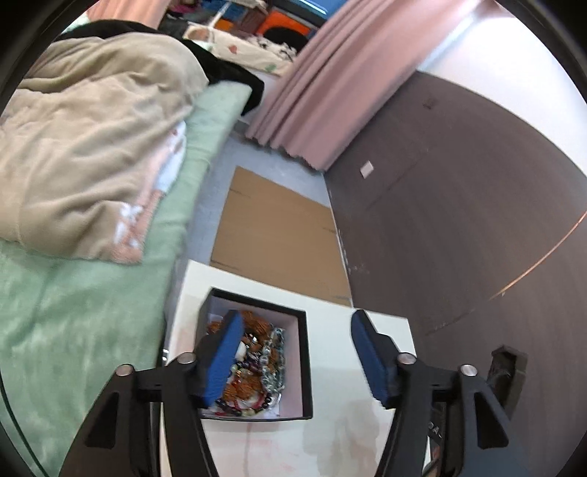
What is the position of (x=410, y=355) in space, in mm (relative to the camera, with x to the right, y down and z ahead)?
(45, 39, 74)

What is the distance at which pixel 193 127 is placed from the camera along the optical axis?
0.436 meters

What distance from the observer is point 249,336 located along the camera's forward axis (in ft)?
0.716

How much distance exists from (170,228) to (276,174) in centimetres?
122.0

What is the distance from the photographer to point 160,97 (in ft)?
1.004

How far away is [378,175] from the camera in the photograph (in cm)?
118.2

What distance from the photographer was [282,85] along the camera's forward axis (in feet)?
3.600

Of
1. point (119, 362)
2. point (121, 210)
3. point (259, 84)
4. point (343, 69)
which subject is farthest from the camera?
point (343, 69)

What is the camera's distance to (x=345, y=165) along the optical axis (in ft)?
5.025

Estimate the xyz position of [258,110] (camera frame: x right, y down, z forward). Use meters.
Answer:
(-0.244, -0.947, 1.249)

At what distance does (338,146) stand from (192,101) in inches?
49.61

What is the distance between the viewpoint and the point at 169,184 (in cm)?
30.1

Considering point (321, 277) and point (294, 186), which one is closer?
point (321, 277)

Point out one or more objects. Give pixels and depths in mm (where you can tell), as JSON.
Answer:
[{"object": "green sheet", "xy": [73, 312]}, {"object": "white table", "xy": [341, 440], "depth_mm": 217}, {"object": "beige blanket", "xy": [92, 147]}, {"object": "black box", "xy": [306, 367], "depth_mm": 203}, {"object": "dark wall", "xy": [459, 220], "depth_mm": 696}]

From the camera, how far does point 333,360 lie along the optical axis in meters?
0.291

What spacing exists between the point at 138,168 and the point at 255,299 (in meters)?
0.257

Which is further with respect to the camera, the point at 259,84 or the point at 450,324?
the point at 259,84

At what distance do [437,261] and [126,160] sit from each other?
0.950 meters
